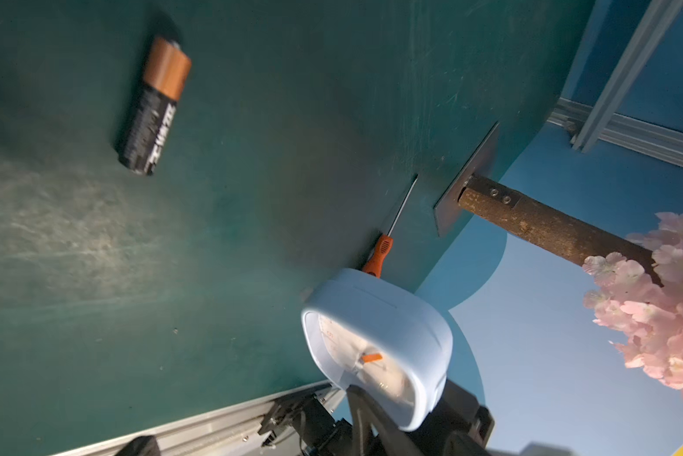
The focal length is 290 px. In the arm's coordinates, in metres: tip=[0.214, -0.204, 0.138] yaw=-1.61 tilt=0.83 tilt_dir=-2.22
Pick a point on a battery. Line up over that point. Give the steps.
Battery: at (169, 64)
Where the gripper would land: (142, 223)
Gap right in the image ≈ 0.035 m
Gap up in the image ≈ 0.063 m
Image right, in the arm's axes = (cos(yaw), sin(yaw)) = (cos(-1.61), sin(-1.61)) = (-0.039, -0.999)
Image up, in the arm's axes = (-sin(yaw), cos(yaw)) = (0.999, -0.039)
Move = gap right × image right + gap up × image up = 0.035 × (-0.039, -0.999) + 0.063 × (0.999, -0.039) = (0.062, -0.037) m
New position = tip + move = (0.214, -0.204) + (0.062, -0.037) = (0.276, -0.241) m
Distance to move = √(0.062² + (-0.037)²) = 0.072 m
Lined up before the move (within 0.02 m)? 0.072 ≥ 0.02, so no
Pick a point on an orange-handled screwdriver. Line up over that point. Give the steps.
Orange-handled screwdriver: at (384, 240)
Where the gripper would land: (142, 223)
Gap right in the image ≈ 0.226 m
Gap up in the image ≈ -0.155 m
Image right, in the arm's axes = (cos(yaw), sin(yaw)) = (cos(-1.61), sin(-1.61)) = (-0.039, -0.999)
Image up, in the arm's axes = (-sin(yaw), cos(yaw)) = (0.999, -0.039)
Move = gap right × image right + gap up × image up = 0.226 × (-0.039, -0.999) + (-0.155) × (0.999, -0.039) = (-0.164, -0.220) m
New position = tip + move = (0.214, -0.204) + (-0.164, -0.220) = (0.050, -0.424) m
Distance to move = √((-0.164)² + (-0.220)²) = 0.274 m
Lined up before the move (within 0.02 m)? 0.274 ≥ 0.02, so no
